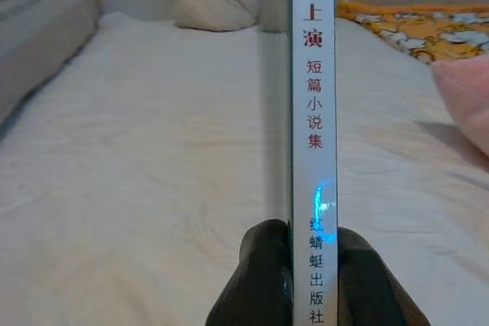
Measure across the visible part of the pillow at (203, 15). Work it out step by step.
Physical size: about 24.4 cm
Endpoints: (172, 15), (257, 15)
Size in the image = 257 - 172 = 85 px
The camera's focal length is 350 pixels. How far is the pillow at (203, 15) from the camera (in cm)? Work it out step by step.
Distance = focal length * physical size / size in the image = 350 * 24.4 / 85 = 100.5 cm
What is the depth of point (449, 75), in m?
0.462
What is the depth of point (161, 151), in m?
0.462
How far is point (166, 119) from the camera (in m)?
0.536
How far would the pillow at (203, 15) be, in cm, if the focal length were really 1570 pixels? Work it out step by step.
Distance = focal length * physical size / size in the image = 1570 * 24.4 / 85 = 450.7 cm
